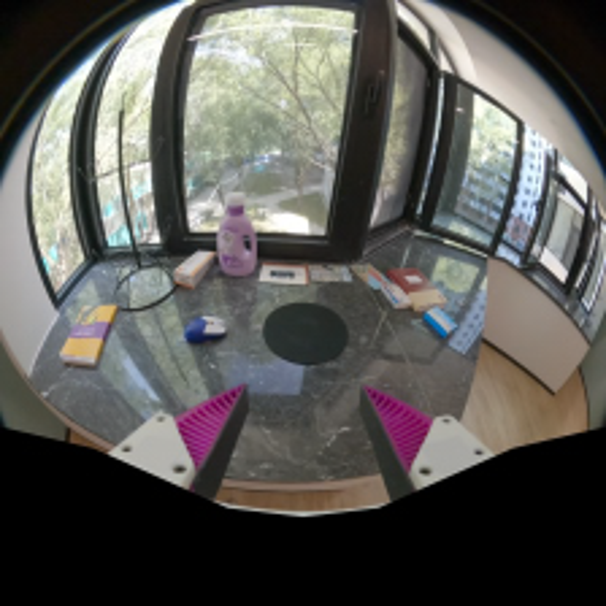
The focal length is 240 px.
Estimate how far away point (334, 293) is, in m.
0.745
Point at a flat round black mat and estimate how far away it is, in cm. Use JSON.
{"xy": [307, 331], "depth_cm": 60.7}
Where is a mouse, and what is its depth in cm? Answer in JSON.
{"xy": [206, 331], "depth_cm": 53.2}
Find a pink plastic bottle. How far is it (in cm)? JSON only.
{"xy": [236, 239], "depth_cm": 68.3}
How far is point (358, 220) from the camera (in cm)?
77.7
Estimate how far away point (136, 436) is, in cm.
6.8
